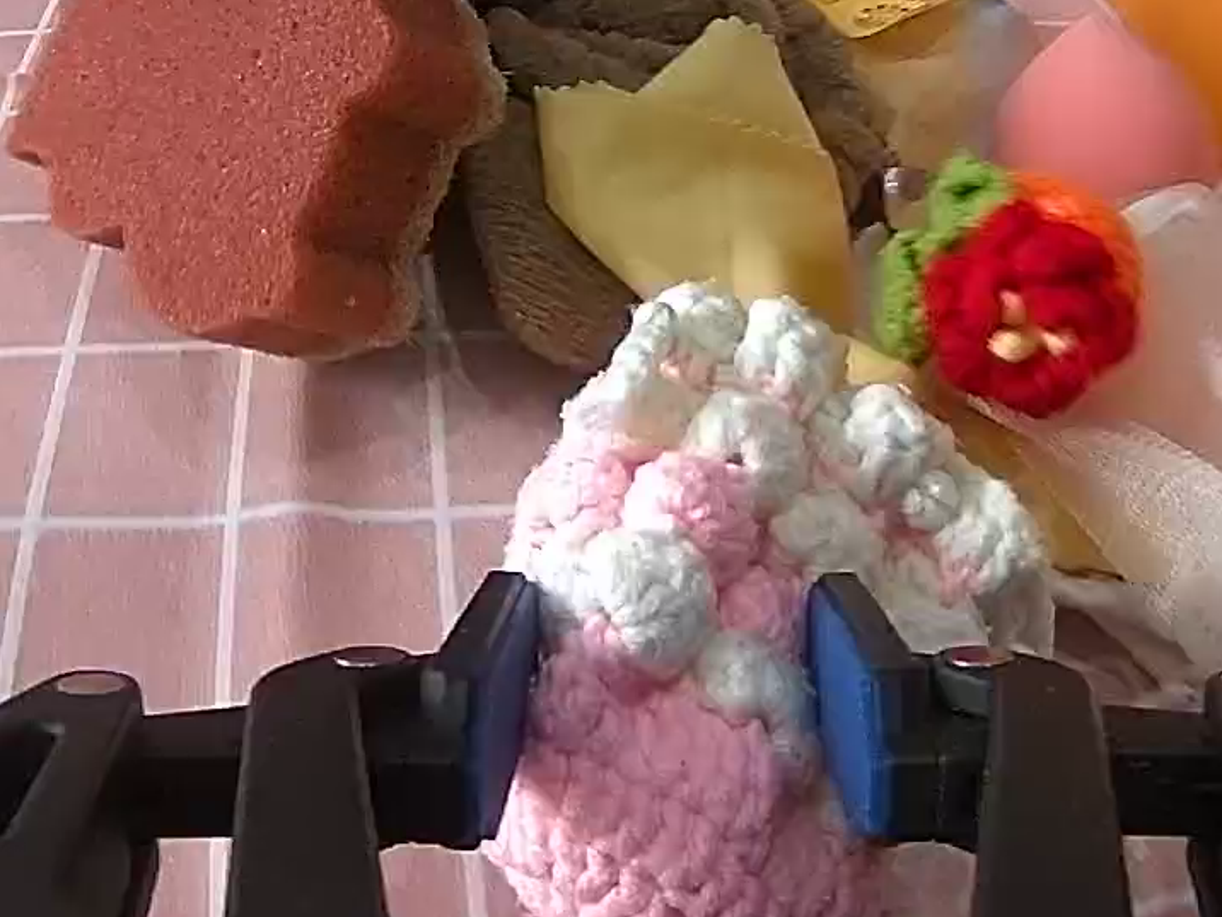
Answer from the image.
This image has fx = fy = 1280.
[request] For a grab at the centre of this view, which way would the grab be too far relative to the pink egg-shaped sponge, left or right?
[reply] left
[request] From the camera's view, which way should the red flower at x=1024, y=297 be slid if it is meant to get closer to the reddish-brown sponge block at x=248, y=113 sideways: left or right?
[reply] left
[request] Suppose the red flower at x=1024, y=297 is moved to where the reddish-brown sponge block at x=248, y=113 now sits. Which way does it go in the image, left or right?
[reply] left
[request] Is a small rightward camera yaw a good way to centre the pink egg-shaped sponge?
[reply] yes
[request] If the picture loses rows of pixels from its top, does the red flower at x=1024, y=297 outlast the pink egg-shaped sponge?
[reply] yes
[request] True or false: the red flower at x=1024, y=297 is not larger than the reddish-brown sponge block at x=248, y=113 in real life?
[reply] true
